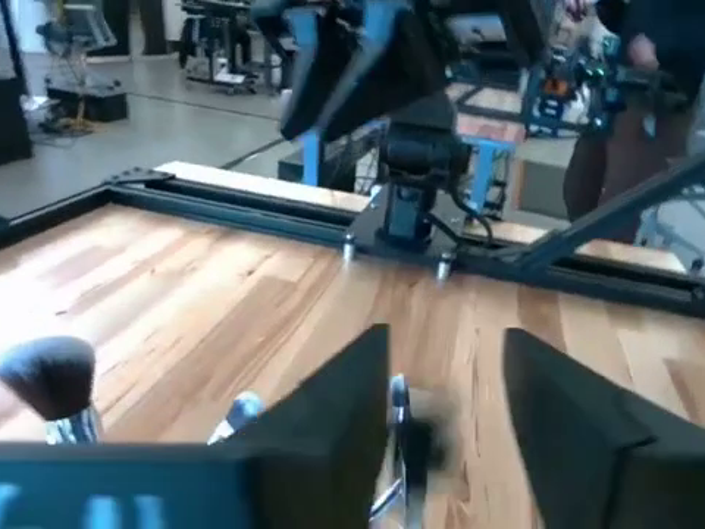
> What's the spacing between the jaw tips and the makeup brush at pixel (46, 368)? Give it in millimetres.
128 mm
